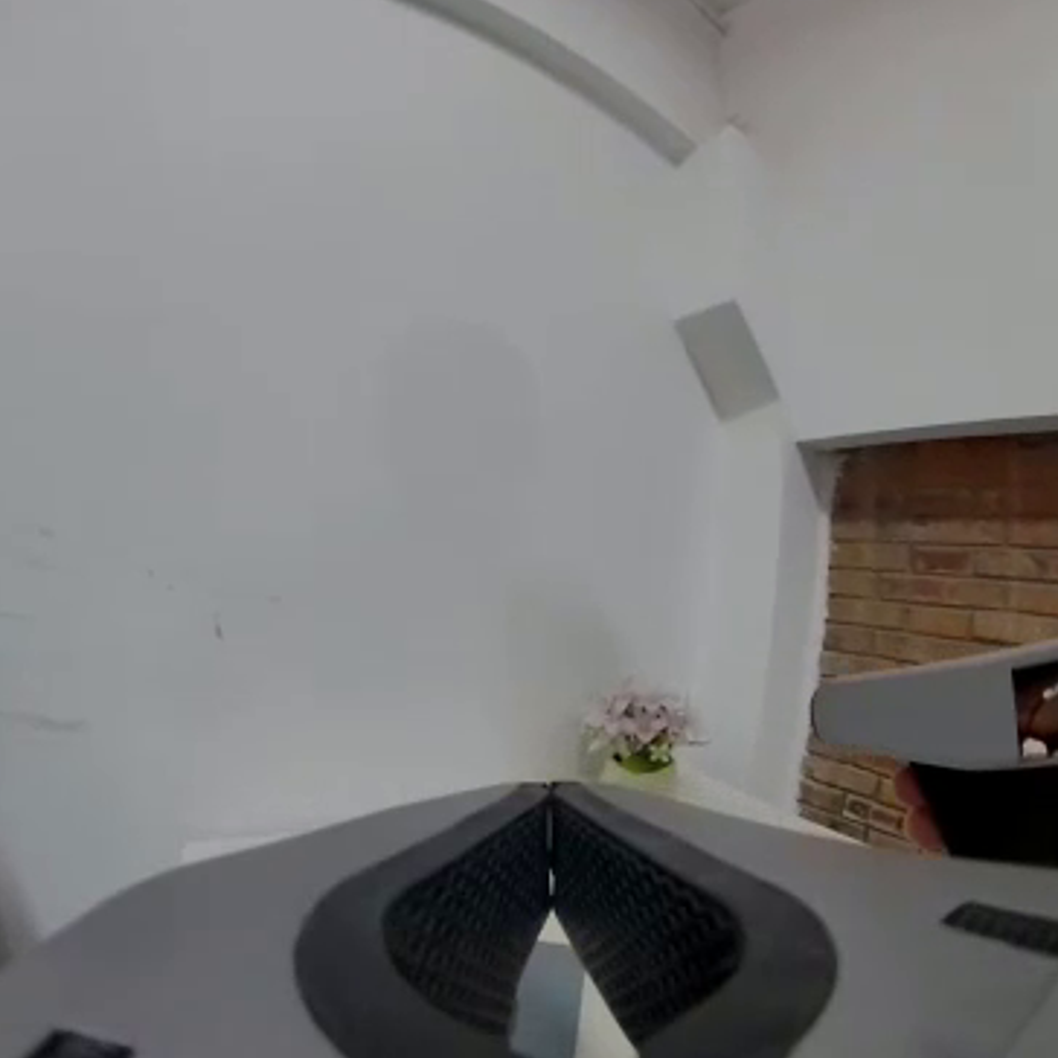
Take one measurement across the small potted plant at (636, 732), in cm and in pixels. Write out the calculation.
Actual size ~ 14.4 cm
Edges: (607, 757), (679, 698)
Size in the image = sqrt((679 - 607)**2 + (757 - 698)**2) = 93 px
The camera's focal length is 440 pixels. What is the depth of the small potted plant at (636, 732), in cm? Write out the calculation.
Distance from the camera = focal length * actual size / size in the image = 440 * 14.4 / 93 = 68.1 cm
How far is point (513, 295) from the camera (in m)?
0.646
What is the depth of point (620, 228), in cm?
78.4
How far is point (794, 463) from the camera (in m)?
0.848
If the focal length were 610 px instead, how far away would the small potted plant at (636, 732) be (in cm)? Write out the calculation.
Distance from the camera = focal length * actual size / size in the image = 610 * 14.4 / 93 = 94.5 cm
